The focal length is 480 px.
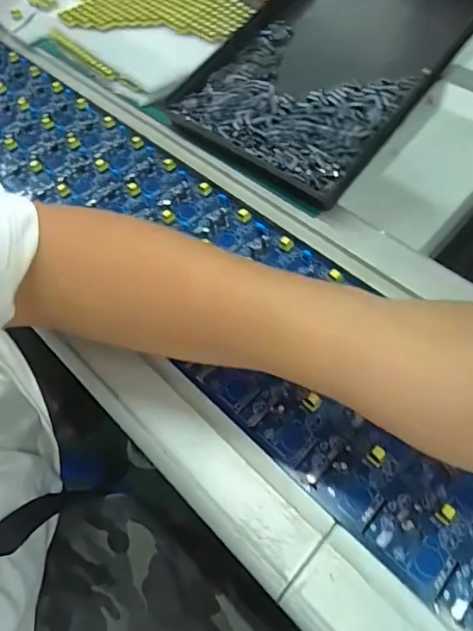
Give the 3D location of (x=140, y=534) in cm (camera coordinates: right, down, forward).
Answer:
(-8.3, 18.9, 45.2)

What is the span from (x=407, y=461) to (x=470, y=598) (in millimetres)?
71

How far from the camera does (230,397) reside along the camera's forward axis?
332 millimetres

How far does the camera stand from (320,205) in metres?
0.381

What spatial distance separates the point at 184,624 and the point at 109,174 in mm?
378

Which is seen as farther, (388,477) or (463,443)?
(388,477)

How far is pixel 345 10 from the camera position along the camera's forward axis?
0.459 m

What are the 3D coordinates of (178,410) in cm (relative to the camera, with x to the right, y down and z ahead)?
(-3.6, 5.9, 31.9)

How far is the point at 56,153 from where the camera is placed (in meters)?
0.471

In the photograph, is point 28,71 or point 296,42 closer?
point 296,42

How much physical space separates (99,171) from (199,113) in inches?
4.31

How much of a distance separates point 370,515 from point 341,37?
1.402 feet

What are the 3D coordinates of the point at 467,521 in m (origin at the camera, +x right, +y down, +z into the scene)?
(0.130, 0.114, 0.279)

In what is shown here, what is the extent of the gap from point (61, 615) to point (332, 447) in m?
0.255

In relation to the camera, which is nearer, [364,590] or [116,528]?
[364,590]

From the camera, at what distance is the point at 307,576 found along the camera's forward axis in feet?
0.873

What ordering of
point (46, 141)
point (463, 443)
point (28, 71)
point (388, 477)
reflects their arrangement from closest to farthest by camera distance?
point (463, 443), point (388, 477), point (46, 141), point (28, 71)

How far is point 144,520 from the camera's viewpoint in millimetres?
468

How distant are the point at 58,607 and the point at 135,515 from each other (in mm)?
91

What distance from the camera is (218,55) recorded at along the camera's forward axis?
452mm

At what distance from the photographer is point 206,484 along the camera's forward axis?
296 mm

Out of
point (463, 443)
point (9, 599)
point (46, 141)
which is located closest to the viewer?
point (463, 443)

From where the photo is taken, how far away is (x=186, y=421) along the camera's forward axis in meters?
0.315
